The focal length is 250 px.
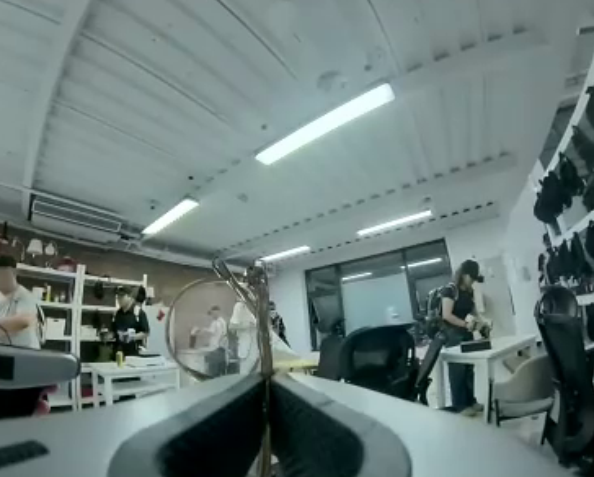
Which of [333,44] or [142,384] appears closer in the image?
[333,44]

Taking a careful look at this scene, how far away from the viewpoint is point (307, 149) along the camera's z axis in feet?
8.49

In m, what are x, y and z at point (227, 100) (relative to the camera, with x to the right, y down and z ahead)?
(-0.553, -1.156, 1.863)

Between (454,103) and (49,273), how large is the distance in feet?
16.53

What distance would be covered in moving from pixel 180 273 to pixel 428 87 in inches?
190.37

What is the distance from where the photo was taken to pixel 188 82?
1.63 m

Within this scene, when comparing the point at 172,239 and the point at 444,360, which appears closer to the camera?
the point at 444,360

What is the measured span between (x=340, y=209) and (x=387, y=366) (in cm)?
348.5

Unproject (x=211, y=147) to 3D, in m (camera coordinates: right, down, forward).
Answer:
(-0.858, -0.938, 2.354)

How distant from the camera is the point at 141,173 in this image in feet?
8.28

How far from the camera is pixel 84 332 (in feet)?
8.03

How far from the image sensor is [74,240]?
3062 millimetres

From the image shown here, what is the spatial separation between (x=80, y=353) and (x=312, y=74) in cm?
423.6

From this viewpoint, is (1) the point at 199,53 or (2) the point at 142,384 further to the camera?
(2) the point at 142,384

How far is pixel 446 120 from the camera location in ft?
7.36

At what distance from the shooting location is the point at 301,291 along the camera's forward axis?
5.08 meters

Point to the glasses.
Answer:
(242, 322)

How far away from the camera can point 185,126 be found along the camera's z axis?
203.7cm
